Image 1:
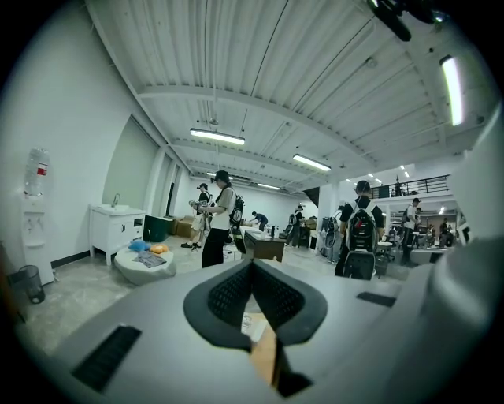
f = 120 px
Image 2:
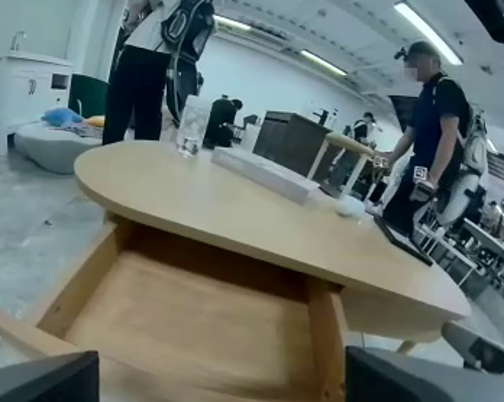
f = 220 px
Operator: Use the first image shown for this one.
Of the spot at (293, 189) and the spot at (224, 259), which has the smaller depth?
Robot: The spot at (224, 259)
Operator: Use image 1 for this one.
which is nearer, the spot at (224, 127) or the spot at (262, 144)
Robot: The spot at (224, 127)
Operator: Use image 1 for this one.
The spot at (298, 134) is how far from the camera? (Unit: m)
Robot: Around 2.28 m
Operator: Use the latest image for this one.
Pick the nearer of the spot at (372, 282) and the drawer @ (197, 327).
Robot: The drawer @ (197, 327)
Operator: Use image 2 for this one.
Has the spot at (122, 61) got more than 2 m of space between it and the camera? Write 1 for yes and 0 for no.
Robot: 0
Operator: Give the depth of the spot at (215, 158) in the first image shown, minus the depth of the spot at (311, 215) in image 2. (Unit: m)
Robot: 3.58 m
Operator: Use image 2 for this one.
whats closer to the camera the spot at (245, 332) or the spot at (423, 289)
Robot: The spot at (245, 332)
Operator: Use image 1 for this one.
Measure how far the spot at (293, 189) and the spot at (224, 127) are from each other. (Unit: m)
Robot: Around 3.71 m
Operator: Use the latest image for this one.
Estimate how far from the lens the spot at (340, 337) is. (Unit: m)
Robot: Around 0.23 m
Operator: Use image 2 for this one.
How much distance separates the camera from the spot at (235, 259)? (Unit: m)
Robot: Around 0.38 m
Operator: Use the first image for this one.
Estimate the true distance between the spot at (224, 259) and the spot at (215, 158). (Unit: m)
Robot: Around 3.33 m
